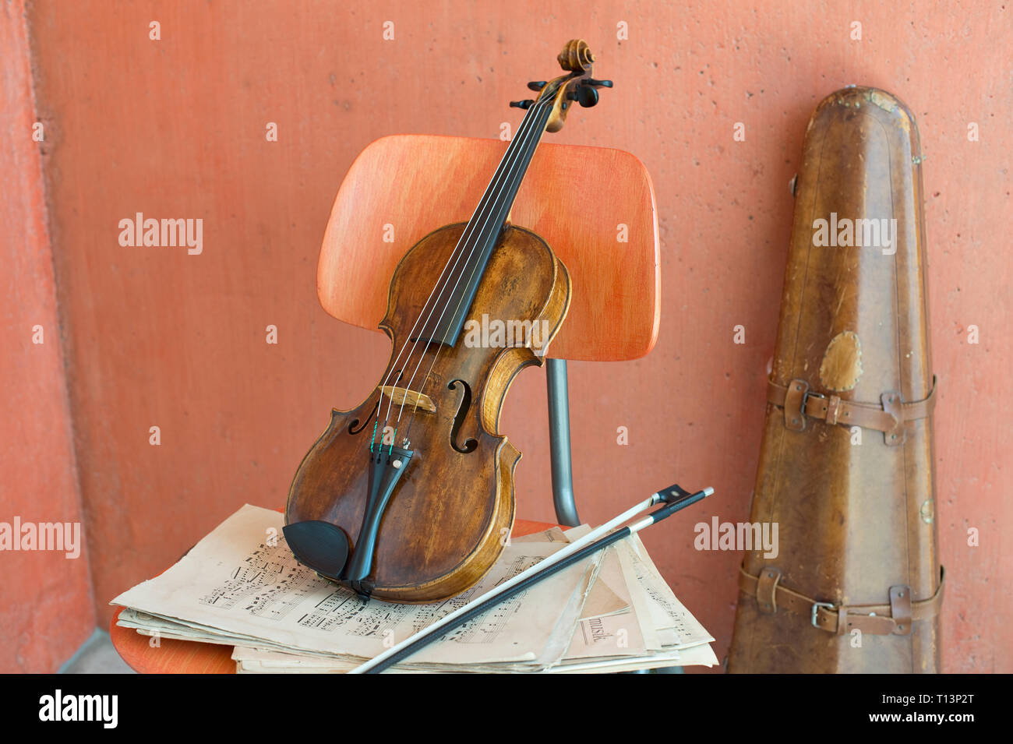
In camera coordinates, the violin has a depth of 105.4 cm.
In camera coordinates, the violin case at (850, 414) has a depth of 135.5 cm.
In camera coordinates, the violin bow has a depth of 101.4 cm.
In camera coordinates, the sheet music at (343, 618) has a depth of 98.3 cm.
